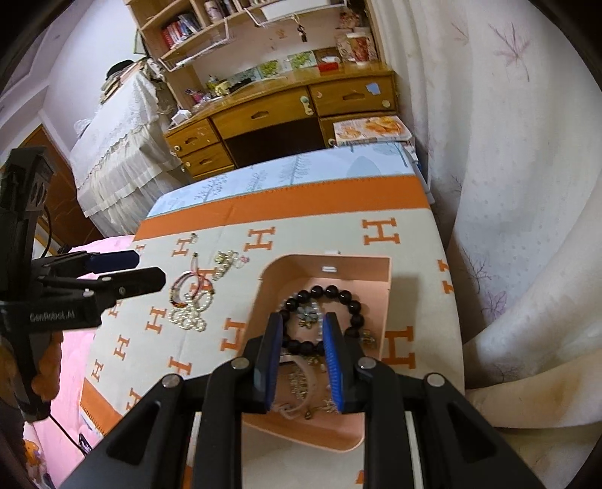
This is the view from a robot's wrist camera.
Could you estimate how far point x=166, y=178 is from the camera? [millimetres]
1175mm
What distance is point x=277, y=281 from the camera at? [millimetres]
258mm
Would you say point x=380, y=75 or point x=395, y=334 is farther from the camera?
Point x=380, y=75
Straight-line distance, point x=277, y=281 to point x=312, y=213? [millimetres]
133mm
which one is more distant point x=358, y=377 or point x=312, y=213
Point x=312, y=213
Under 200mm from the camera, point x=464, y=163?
No
